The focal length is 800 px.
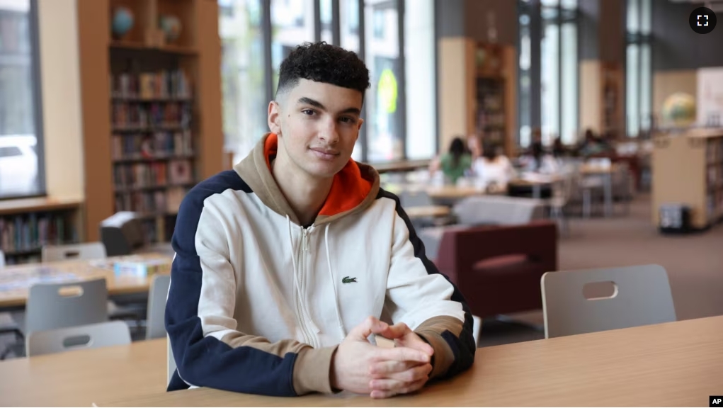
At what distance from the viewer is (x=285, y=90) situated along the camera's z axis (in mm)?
1782

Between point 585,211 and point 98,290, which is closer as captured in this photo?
point 98,290

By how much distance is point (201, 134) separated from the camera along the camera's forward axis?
346 inches

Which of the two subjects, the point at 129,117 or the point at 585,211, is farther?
the point at 585,211

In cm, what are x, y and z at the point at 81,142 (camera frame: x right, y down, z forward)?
(-265, -58, 753)

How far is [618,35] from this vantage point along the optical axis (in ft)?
71.2

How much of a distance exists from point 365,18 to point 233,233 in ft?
37.1

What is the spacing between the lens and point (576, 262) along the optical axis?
8.46 metres

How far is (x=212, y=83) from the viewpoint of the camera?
28.9 feet

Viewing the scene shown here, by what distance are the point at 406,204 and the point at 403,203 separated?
0.20 m

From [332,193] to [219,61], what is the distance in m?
7.27

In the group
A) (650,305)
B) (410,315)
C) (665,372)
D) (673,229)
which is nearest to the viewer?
(665,372)

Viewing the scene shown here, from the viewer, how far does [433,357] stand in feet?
4.97

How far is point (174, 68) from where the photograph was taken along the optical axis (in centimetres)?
884

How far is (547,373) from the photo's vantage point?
1.56 metres

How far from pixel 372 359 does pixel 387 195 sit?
649 mm

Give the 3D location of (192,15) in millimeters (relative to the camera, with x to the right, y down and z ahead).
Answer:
(-1851, -2064, 8695)

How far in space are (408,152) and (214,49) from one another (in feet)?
18.4

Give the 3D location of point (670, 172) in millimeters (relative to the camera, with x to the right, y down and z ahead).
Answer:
(4069, -414, 10453)

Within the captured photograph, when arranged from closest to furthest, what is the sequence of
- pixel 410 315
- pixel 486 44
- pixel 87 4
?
1. pixel 410 315
2. pixel 87 4
3. pixel 486 44

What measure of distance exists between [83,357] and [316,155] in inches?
53.8

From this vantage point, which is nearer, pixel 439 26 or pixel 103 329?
pixel 103 329

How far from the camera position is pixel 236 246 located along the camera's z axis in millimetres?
1779
